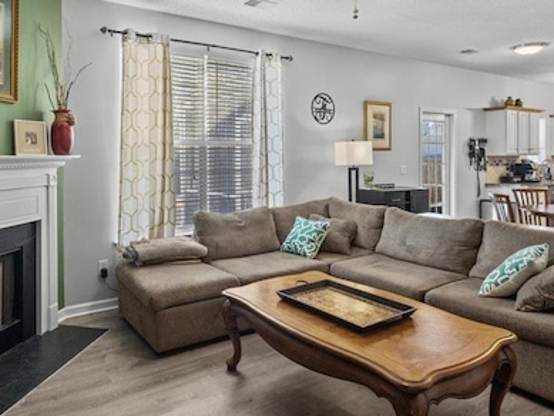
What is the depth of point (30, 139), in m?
3.30
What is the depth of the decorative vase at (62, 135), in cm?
343.4
